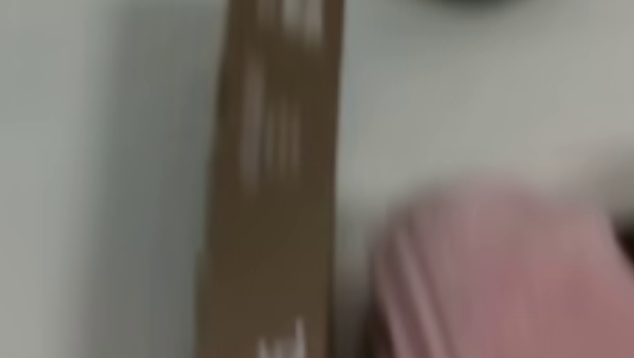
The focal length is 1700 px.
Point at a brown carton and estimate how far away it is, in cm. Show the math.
Pixel: (271, 181)
Opposite edges: (210, 204), (334, 207)
Size in pixels = √((334 − 210)² + (207 − 204)²) = 124 px
Physical size ≈ 3.1 cm
Depth = focal length × physical size / size in pixels = 1700 × 3.1 / 124 = 42.5 cm
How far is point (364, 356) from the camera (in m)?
0.46
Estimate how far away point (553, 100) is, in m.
0.51
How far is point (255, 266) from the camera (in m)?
0.42
